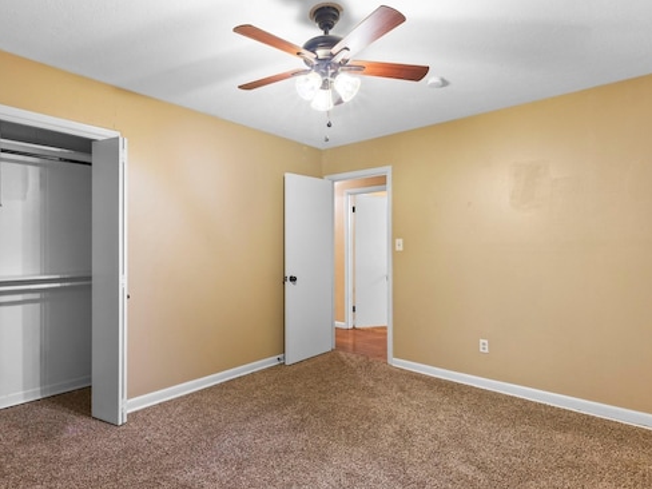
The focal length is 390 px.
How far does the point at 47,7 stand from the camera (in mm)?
1958

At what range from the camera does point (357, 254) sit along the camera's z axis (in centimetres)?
621

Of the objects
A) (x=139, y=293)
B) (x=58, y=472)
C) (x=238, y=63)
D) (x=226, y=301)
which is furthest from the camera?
(x=226, y=301)

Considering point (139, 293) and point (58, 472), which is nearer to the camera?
point (58, 472)

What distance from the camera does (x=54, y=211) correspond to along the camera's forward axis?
11.1ft

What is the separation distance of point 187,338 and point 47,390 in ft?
4.31

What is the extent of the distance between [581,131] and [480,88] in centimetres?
88

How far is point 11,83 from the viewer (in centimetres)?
241

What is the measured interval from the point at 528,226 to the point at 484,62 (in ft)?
4.88

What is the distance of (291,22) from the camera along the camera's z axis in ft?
7.11

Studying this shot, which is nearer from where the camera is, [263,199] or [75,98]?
[75,98]

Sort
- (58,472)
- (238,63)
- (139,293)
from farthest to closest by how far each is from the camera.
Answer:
(139,293), (238,63), (58,472)

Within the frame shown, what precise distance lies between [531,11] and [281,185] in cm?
280

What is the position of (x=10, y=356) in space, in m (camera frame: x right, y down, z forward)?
(-2.66, 0.94, 3.07)

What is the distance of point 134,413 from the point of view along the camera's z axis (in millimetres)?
2929

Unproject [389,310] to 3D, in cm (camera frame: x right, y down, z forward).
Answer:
(67, 72, 431)

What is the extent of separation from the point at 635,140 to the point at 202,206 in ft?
11.4

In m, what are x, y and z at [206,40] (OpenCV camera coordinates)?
(-0.72, -1.22, 2.32)

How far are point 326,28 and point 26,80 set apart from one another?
6.66 feet

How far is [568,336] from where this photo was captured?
3.31m

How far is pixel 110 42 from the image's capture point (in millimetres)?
2313

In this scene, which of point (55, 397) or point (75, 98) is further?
point (55, 397)

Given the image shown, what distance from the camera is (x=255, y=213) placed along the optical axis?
13.5ft
